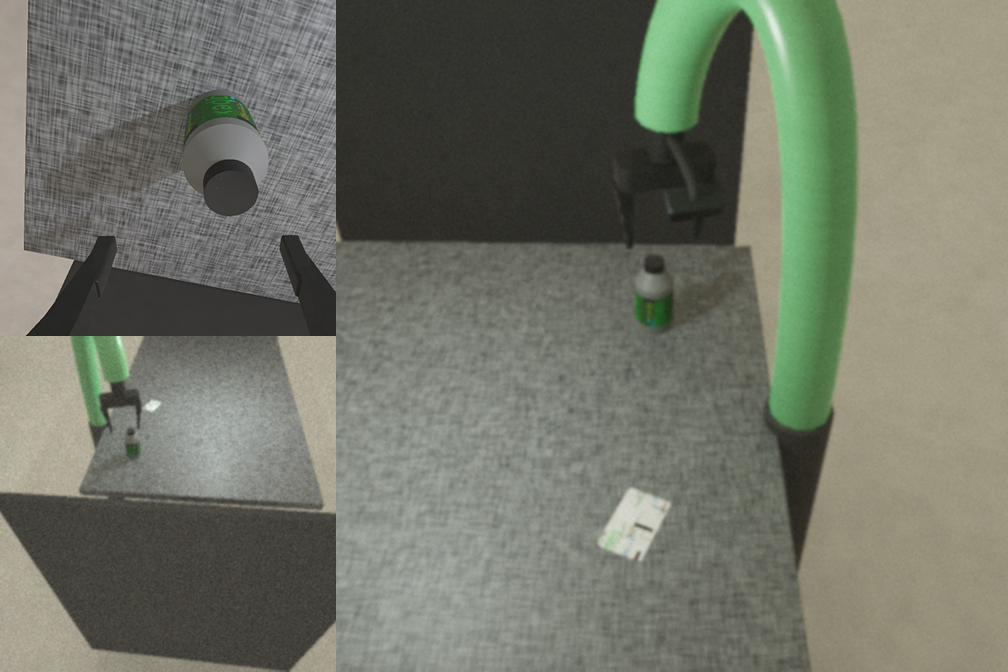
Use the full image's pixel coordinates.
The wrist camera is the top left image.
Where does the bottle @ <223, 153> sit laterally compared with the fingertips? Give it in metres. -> 0.015 metres right
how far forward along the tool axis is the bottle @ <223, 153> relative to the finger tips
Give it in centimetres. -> 3.2 centimetres
